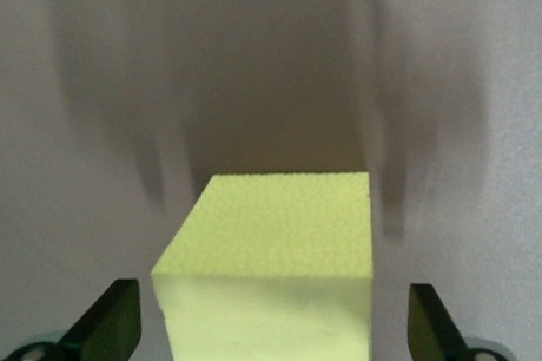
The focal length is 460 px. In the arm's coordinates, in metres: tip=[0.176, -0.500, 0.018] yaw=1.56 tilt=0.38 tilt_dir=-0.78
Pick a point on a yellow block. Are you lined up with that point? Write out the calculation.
Yellow block: at (262, 279)
Going straight down, the gripper lands at: (275, 306)
Gap right in the image ≈ 0.011 m, ignoring height (the point only appears left of the landing spot because of the viewpoint)
Gap up in the image ≈ 0.042 m
Image right, in the arm's axes = (cos(yaw), sin(yaw)) = (cos(1.56), sin(1.56)) = (0.011, 1.000)
Image up, in the arm's axes = (-sin(yaw), cos(yaw)) = (-1.000, 0.011)
Move = gap right × image right + gap up × image up = 0.011 × (0.011, 1.000) + 0.042 × (-1.000, 0.011) = (-0.042, 0.011) m
Goal = tip + move = (0.176, -0.500) + (-0.042, 0.011) = (0.134, -0.489) m
Length of the move = √((-0.042)² + 0.011²) = 0.043 m
Lined up (within 0.02 m)? 0.043 ≥ 0.02, so no
